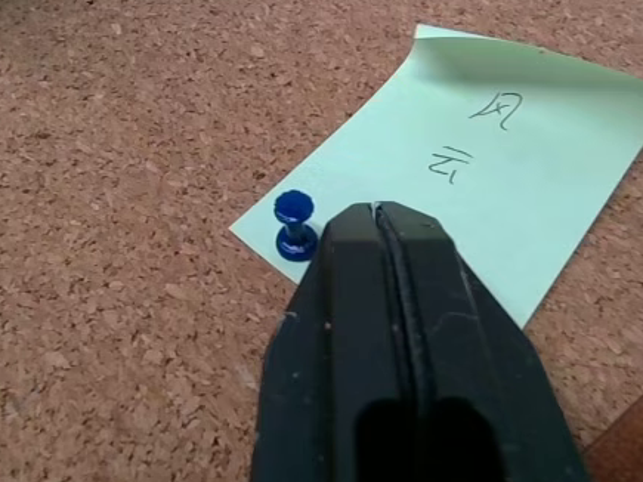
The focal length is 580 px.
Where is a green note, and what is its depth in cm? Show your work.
Location: (509, 163)
Endpoints: (361, 106), (575, 249)
Size in the image = √((575 − 361)² + (249 − 106)²) = 257 px
Physical size ≈ 5.2 cm
Depth = focal length × physical size ÷ size in the image = 580 × 5.2 ÷ 257 = 11.7 cm
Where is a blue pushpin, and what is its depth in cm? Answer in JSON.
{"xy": [291, 228], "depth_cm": 10.1}
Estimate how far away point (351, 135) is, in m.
0.123
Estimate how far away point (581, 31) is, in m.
0.145
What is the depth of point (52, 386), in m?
0.090
